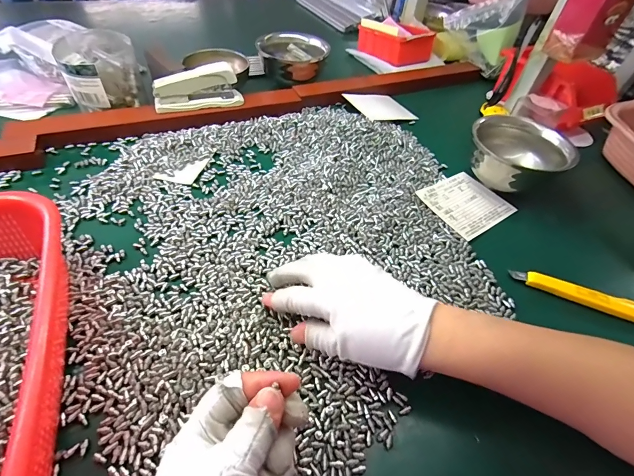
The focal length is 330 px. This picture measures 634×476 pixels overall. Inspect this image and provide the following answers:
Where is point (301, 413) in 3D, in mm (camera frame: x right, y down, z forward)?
(-9, 103, 197)

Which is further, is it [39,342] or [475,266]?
[475,266]

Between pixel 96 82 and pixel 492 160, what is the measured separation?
0.53 metres

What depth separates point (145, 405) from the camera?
24.8 cm

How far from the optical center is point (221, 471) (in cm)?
16.5

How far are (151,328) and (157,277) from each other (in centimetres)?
5.9

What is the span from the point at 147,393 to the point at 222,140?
34.4 centimetres

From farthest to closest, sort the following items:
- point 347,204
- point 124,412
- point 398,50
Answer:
point 398,50, point 347,204, point 124,412

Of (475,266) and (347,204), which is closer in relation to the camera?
(475,266)

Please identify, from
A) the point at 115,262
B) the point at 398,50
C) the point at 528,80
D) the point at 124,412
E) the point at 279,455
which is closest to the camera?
the point at 279,455

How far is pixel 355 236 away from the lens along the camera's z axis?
378 millimetres

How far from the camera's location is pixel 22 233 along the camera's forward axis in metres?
0.31

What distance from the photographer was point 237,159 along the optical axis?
46.1 centimetres

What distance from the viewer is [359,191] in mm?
434

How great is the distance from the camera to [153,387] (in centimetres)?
25.3

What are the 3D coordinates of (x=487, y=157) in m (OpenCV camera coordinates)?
(0.210, -0.099, 0.411)

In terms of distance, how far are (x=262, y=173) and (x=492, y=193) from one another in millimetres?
309

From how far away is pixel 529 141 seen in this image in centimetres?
46.9

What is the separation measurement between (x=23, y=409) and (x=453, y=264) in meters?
0.36

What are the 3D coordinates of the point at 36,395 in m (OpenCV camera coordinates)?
(-0.158, 0.089, 0.189)

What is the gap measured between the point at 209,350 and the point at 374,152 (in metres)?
0.34

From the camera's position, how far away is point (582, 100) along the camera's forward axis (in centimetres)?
61.9

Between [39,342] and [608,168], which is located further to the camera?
[608,168]
